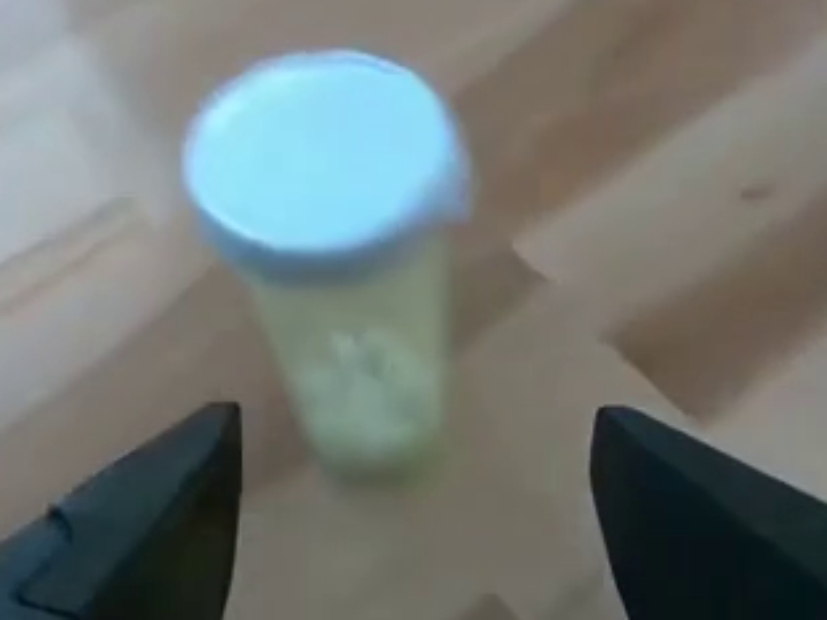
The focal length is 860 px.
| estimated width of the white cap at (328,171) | 2.6 cm. |
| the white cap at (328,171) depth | 8.3 cm. |
